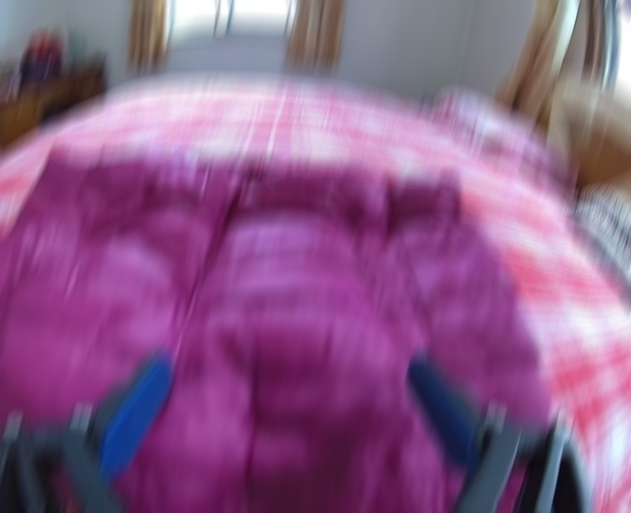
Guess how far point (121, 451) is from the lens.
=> 5.3 centimetres
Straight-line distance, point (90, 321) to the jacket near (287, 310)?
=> 11.0 centimetres
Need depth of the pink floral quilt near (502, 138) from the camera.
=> 72.6 centimetres
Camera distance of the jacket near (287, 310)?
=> 14.0 centimetres
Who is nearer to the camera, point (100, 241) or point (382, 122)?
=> point (100, 241)
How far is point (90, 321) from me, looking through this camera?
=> 11.6 centimetres
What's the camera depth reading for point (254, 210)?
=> 21.2 centimetres
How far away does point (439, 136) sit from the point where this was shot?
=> 75.8 centimetres
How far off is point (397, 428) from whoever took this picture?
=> 10.6 centimetres
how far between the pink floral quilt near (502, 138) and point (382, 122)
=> 42.3 centimetres
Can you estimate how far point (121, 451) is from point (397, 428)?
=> 10.8 centimetres
